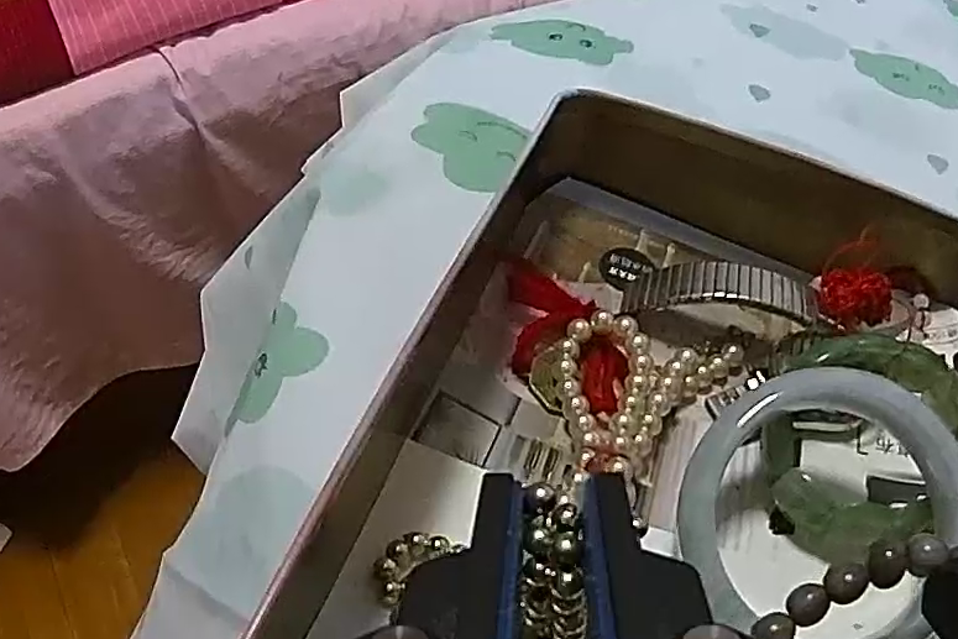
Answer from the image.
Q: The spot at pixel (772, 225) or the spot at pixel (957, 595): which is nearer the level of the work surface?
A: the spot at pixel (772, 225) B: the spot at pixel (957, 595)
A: A
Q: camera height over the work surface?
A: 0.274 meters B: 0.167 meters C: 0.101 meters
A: B
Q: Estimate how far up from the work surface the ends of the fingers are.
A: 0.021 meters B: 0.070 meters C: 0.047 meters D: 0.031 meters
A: C
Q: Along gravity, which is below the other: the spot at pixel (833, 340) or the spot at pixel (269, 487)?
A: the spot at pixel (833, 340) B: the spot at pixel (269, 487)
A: B
